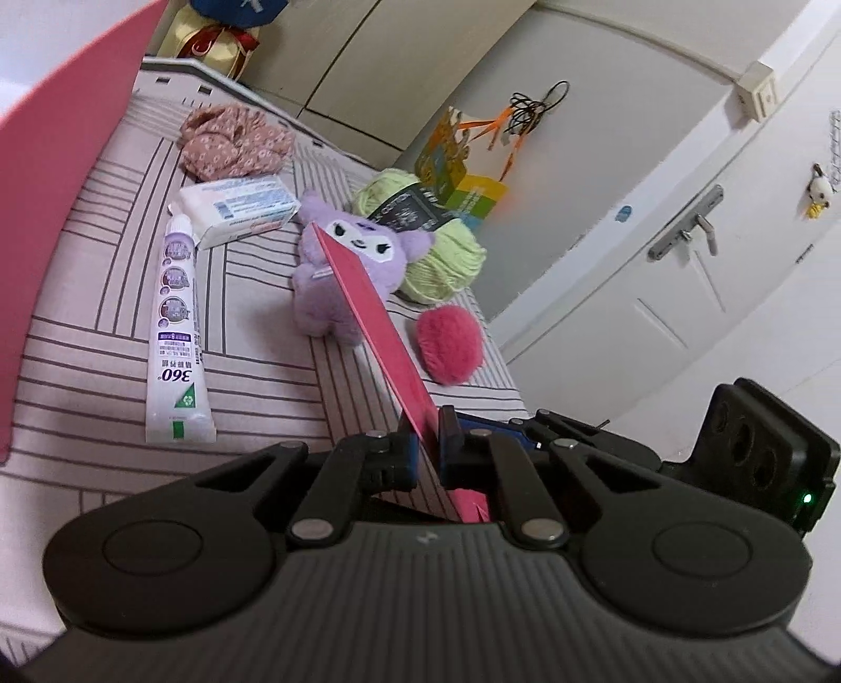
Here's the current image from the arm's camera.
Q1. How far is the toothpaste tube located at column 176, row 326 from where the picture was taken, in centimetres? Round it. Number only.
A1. 16

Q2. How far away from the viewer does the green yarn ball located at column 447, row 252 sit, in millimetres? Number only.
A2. 301

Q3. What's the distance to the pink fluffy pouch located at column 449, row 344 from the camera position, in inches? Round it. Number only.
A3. 11

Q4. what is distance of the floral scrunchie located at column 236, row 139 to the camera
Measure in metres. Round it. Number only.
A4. 0.26

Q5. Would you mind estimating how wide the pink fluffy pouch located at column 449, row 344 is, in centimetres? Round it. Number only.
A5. 5

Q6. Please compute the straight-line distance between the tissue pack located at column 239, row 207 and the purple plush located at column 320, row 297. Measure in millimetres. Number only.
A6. 85

